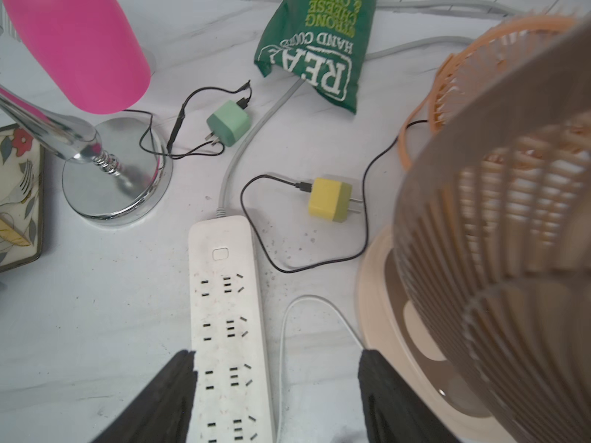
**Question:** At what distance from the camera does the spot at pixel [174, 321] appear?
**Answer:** 0.286 m.

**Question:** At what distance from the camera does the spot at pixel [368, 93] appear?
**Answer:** 0.361 m.

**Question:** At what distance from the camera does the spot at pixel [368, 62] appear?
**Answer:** 0.376 m.

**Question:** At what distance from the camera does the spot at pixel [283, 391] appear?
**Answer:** 0.265 m.

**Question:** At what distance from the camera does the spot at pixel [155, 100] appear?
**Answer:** 0.377 m.

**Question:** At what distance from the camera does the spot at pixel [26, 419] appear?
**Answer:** 0.260 m.

